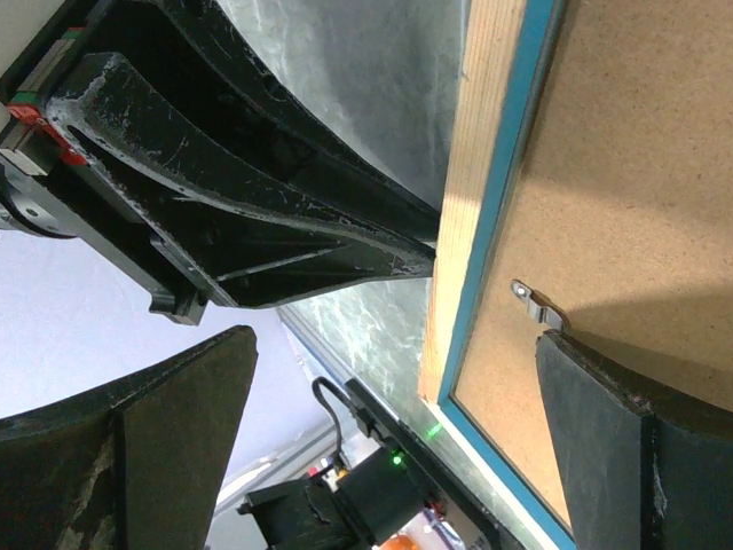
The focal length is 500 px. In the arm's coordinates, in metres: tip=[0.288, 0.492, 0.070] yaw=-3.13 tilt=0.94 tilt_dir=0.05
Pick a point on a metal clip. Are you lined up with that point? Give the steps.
Metal clip: at (543, 309)
Where the gripper would land if it went straight down: (492, 275)
Offset right in the image ≈ 0.021 m
Offset up in the image ≈ 0.004 m
Image right, in the arm's axes = (cos(yaw), sin(yaw)) = (cos(-3.13), sin(-3.13)) = (-1.000, -0.012)
Image up, in the arm's axes = (-sin(yaw), cos(yaw)) = (0.012, -1.000)
Move = offset right · image right + offset up · image up = 0.021 · (-1.000, -0.012) + 0.004 · (0.012, -1.000) = (-0.021, -0.004) m
New position = tip + move = (0.288, 0.492) + (-0.021, -0.004) = (0.267, 0.488) m
Distance to move = √((-0.021)² + (-0.004)²) = 0.021 m
Lined up (within 0.02 m)? 0.021 ≥ 0.02, so no
